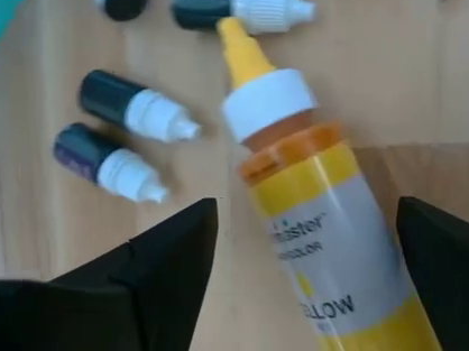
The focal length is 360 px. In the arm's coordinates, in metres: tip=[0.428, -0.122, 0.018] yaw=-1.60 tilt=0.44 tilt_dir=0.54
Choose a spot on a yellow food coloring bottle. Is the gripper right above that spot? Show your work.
Yellow food coloring bottle: pixel (324, 245)
Spot straight below the gripper: (309, 215)
Gap right in the picture ≈ 0.006 m
Gap up in the picture ≈ -0.006 m
Picture right, in the arm's axes = (cos(yaw), sin(yaw)) = (cos(-1.60), sin(-1.60)) = (-0.029, -1.000)
Picture up, in the arm's axes = (-sin(yaw), cos(yaw)) = (1.000, -0.029)
Move = gap right · picture right + gap up · picture up = 0.006 · (-0.029, -1.000) + (-0.006) · (1.000, -0.029) = (-0.006, -0.006) m
Goal = tip + move = (0.428, -0.122) + (-0.006, -0.006) = (0.422, -0.128) m
Length of the move = √((-0.006)² + (-0.006)²) = 0.008 m
Lined up (within 0.02 m)? 0.008 < 0.02, so yes
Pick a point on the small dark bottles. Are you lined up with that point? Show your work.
Small dark bottles: pixel (128, 104)
Spot straight below the gripper: (309, 215)
Gap right in the picture ≈ -0.066 m
Gap up in the picture ≈ 0.037 m
Picture right, in the arm's axes = (cos(yaw), sin(yaw)) = (cos(-1.60), sin(-1.60)) = (-0.029, -1.000)
Picture up, in the arm's axes = (-sin(yaw), cos(yaw)) = (1.000, -0.029)
Move = gap right · picture right + gap up · picture up = -0.066 · (-0.029, -1.000) + 0.037 · (1.000, -0.029) = (0.039, 0.065) m
Goal = tip + move = (0.428, -0.122) + (0.039, 0.065) = (0.467, -0.057) m
Length of the move = √(0.039² + 0.065²) = 0.076 m
Lined up (within 0.02 m)? 0.076 ≥ 0.02, so no
